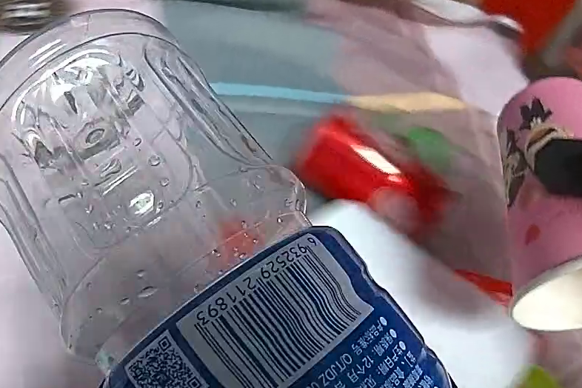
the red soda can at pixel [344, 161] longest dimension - 0.092 metres
